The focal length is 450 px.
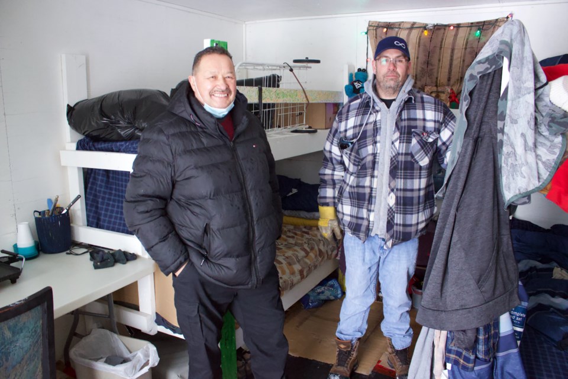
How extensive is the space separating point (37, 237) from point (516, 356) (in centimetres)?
206

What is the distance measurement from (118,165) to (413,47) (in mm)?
2129

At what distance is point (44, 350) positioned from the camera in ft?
3.88

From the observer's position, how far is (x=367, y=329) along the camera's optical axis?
267 centimetres

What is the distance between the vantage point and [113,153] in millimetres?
1952

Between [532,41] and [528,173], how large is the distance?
217 centimetres

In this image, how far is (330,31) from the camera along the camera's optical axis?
3.43 m

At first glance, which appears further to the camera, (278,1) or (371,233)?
(278,1)

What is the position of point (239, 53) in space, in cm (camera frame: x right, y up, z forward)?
(-36, 111, 368)

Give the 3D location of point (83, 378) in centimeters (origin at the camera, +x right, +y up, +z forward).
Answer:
(-82, -77, 183)

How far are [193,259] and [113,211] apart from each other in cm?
74

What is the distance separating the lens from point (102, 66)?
238cm

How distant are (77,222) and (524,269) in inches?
101

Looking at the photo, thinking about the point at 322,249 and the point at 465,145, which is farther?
the point at 322,249

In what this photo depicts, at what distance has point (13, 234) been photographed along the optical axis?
6.70ft

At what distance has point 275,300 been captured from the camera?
177cm

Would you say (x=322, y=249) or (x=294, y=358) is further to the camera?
(x=322, y=249)

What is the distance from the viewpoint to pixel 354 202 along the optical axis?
195 cm

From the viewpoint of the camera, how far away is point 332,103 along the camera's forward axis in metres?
3.17

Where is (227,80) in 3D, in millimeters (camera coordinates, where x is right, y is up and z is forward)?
(-199, 382, 1583)

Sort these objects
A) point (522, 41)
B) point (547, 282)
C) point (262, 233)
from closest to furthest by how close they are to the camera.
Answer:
1. point (522, 41)
2. point (262, 233)
3. point (547, 282)

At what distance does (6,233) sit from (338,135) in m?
1.55

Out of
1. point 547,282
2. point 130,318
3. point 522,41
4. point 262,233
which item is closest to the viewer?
point 522,41
